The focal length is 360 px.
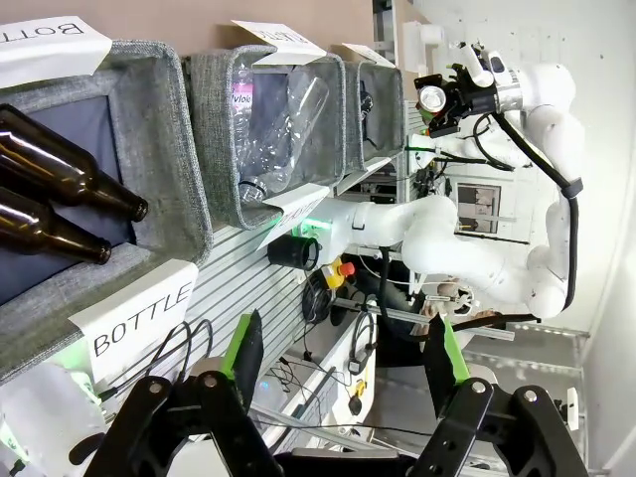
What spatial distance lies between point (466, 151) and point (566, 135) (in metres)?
1.273

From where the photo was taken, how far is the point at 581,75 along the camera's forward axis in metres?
2.274

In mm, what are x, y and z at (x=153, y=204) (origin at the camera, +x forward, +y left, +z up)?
(368, 182, 44)

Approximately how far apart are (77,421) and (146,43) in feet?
1.362

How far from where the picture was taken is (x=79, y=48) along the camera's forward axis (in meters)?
0.207

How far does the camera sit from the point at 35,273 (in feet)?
0.890

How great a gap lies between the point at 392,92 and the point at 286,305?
24.88 inches

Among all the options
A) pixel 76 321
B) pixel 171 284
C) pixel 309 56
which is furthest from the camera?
pixel 309 56

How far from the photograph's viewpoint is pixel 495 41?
8.357 feet

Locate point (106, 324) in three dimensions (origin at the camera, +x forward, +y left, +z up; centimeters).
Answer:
(25.2, 17.1, -6.5)

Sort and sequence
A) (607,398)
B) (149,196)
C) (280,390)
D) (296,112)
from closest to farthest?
(149,196), (296,112), (280,390), (607,398)

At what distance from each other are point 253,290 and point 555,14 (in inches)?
130.38

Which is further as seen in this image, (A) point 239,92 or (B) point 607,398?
(B) point 607,398

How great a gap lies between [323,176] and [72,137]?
432 mm

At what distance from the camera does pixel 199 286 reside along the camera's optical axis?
679 millimetres

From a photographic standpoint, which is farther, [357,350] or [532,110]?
[357,350]

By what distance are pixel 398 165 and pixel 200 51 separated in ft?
5.161

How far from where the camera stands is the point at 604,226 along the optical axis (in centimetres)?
265.5

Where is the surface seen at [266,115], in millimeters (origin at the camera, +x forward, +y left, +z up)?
(526, 79, 196)

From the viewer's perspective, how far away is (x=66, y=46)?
0.644 feet

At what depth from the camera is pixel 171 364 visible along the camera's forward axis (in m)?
0.612

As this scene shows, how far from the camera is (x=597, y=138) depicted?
2416mm
